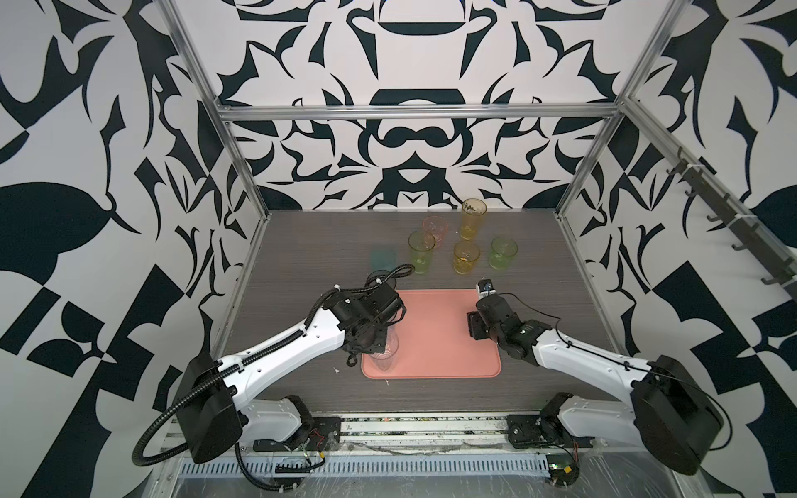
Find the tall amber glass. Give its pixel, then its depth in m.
(471, 224), 1.166 m
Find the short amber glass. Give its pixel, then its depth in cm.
(463, 262), 108.3 cm
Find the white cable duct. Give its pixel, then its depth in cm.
(426, 467), 71.6 cm
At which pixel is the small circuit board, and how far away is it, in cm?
(563, 472), 71.4 cm
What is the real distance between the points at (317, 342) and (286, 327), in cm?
5.6
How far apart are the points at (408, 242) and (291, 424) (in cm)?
55.4
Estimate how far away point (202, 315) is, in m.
0.904
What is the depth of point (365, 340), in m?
0.621
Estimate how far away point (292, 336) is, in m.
0.475
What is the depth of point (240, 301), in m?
1.017
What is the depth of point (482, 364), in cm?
85.7
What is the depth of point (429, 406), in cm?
80.4
